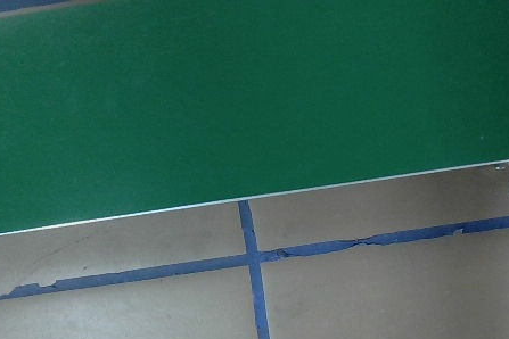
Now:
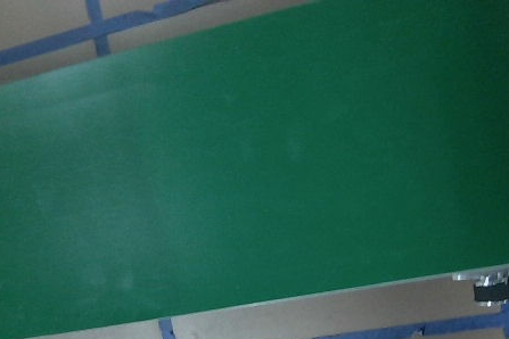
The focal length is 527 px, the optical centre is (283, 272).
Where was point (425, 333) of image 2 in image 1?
[464, 231]
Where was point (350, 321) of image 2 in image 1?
[405, 221]
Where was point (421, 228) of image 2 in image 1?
[489, 124]
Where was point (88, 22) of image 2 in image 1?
out of view
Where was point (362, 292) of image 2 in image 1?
[417, 198]
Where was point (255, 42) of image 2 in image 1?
out of view
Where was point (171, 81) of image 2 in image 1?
out of view
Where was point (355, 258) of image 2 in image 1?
[439, 146]
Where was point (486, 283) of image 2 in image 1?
out of view
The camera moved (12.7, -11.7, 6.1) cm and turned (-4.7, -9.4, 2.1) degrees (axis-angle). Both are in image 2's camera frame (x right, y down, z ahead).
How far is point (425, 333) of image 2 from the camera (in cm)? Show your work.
Same point in image 1: (464, 231)
Lens distortion: small
Corrected for the turn = (464, 231) rotated by (4.7, 9.4, -2.1) degrees = (567, 173)
Shift in y = 173 − 333 = -160 px
Pixels from centre = 173 − 272 = -99 px
Depth = (focal length × move down − pixels from centre × move ahead) / shift = (527 × (-11.7) − (-99) × 6.1) / (-160) = (-6165.9 − (-603.9)) / (-160) = -5562 / (-160) = 34.8 cm
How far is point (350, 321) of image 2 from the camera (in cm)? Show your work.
Same point in image 1: (405, 221)
Lens distortion: small
Corrected for the turn = (405, 221) rotated by (4.7, 9.4, -2.1) degrees = (500, 166)
Shift in y = 166 − 321 = -155 px
Pixels from centre = 166 − 272 = -106 px
Depth = (focal length × move down − pixels from centre × move ahead) / shift = (527 × (-11.7) − (-106) × 6.1) / (-155) = (-6165.9 − (-646.6)) / (-155) = -5519.3 / (-155) = 35.6 cm
